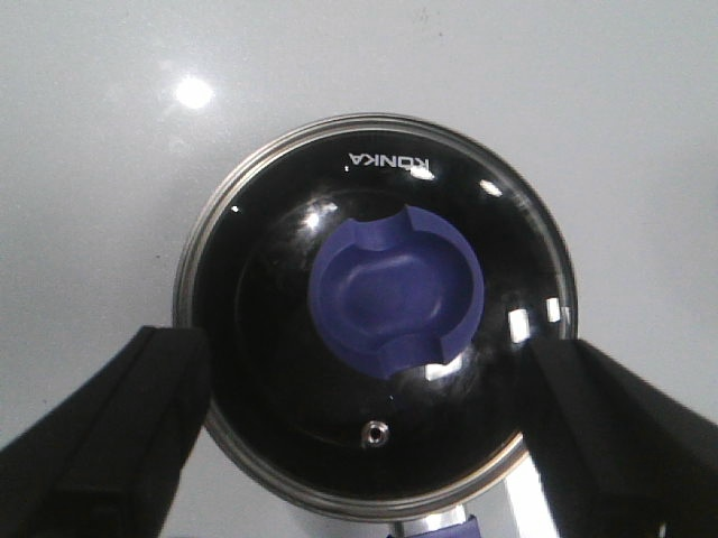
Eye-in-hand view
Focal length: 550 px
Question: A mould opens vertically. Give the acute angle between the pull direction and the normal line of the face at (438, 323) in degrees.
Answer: 8

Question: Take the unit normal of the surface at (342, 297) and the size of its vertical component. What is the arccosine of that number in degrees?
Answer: 15

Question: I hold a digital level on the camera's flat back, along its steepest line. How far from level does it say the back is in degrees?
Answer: 8

